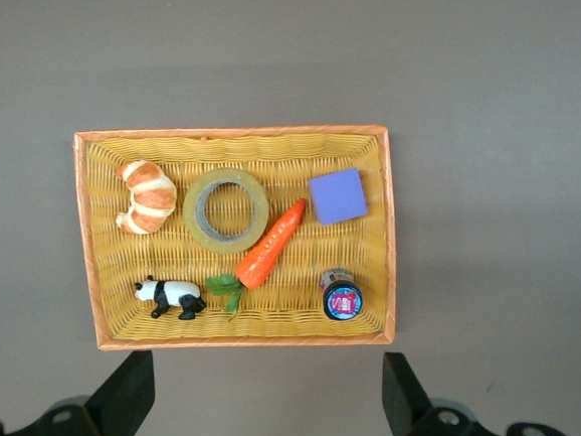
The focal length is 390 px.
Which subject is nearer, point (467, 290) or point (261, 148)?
point (261, 148)

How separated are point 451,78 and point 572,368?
0.473m

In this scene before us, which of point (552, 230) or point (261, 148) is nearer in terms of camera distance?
point (261, 148)

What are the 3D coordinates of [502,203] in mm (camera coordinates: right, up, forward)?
(307, 20, 560)

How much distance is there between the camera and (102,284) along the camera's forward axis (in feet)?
1.684

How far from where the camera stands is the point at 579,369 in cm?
58.3

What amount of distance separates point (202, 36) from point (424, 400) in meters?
0.544

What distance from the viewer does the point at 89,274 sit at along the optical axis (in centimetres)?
50.2

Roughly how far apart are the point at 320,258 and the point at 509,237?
0.279 meters

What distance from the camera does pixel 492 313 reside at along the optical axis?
57.5 centimetres

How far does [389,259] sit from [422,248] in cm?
9.7

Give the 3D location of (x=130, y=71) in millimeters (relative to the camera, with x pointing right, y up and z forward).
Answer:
(-221, 201, 541)

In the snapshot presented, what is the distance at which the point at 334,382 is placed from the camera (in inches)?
22.95

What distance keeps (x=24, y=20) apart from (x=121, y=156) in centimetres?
22.6

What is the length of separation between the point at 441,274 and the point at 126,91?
1.706 feet

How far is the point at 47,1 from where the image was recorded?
20.93 inches

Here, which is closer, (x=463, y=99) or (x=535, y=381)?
(x=463, y=99)

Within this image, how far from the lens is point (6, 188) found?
552 millimetres

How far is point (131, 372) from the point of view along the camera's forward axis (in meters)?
0.129

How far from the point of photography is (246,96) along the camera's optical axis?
545 mm

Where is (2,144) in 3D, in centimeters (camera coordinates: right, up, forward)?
(-40.4, 10.3, 54.7)
